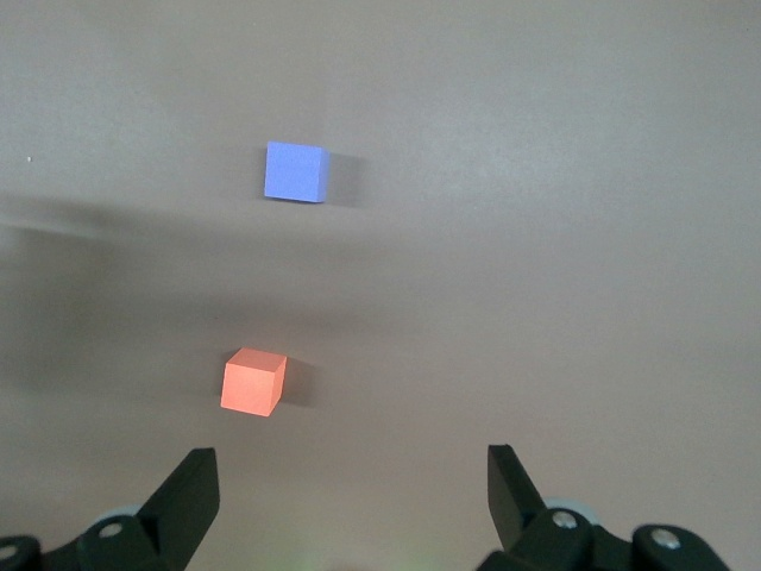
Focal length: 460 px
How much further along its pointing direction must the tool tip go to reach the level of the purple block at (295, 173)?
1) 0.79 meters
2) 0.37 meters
2)
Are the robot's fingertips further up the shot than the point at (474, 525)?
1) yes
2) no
1)
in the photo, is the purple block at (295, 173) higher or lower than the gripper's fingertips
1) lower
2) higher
2)
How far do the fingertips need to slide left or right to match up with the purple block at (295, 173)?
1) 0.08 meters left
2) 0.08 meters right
1)
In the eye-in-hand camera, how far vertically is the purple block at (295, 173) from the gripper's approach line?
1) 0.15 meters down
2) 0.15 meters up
2)
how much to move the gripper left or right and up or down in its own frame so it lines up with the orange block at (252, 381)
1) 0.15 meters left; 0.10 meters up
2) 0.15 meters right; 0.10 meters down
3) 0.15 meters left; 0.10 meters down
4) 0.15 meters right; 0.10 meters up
3)
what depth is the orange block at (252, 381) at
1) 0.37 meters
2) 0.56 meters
2)
